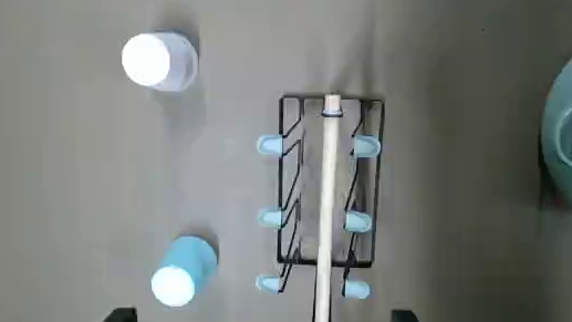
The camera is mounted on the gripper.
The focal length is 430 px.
Between the pinkish-white cup seen at (x=160, y=61) and the cup holder seen at (x=326, y=193), the more distant from the lens is the pinkish-white cup.
The z-distance from the camera to the light blue cup seen at (x=186, y=270) is 0.529 meters.
The span of the light blue cup seen at (x=186, y=270) along its longest direction is 0.101 meters.
The physical width of the pinkish-white cup seen at (x=160, y=61) comes out to 0.069 meters.
